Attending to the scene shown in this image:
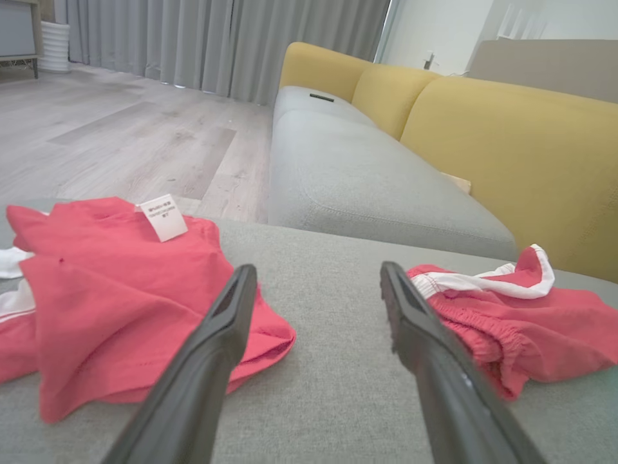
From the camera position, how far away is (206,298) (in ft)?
0.74

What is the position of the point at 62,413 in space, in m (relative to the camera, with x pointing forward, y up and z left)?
(0.160, -0.096, 0.131)

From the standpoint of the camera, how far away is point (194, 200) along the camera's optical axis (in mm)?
1212

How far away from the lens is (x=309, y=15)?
3200mm

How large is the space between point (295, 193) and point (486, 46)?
5.092 ft

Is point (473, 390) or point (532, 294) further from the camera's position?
point (532, 294)

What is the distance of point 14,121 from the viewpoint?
148.7 centimetres

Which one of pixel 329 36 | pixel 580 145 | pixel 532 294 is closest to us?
pixel 532 294

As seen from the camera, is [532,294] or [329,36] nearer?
[532,294]

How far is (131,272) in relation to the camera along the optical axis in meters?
0.21

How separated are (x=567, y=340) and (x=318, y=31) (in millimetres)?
3712

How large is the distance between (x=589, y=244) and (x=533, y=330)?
23.95 inches

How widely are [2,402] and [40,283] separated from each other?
0.249 ft

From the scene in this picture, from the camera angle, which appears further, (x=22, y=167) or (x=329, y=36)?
(x=329, y=36)

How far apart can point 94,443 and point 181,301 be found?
8.9 cm

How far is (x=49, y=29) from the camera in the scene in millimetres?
2394

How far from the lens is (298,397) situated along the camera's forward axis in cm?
20.2

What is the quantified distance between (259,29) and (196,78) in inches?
32.00

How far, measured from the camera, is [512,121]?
2.959 ft

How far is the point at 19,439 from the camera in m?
0.15

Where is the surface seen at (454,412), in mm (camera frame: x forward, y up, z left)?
(57, -34, -28)

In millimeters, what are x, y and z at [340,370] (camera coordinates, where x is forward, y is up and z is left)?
(227, -102, -23)

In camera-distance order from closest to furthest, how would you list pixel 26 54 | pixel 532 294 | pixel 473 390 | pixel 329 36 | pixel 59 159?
1. pixel 473 390
2. pixel 532 294
3. pixel 59 159
4. pixel 26 54
5. pixel 329 36
